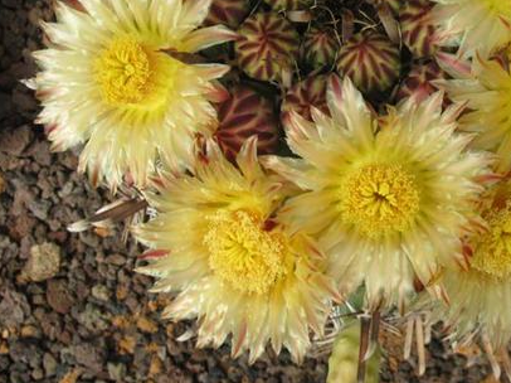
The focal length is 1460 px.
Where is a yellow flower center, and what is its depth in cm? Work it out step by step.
Position in the image: (244, 251)
Endpoints: (210, 216), (277, 282)
Apparent size = √((277 - 210)² + (282 - 216)²) = 94 px
Physical size ≈ 2.8 cm
Depth = focal length × physical size / apparent size = 1460 × 2.8 / 94 = 43.5 cm
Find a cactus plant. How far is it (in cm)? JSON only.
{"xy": [381, 47], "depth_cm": 44.4}
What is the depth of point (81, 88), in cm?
44.4
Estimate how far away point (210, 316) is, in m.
0.440
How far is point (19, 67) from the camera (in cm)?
67.2
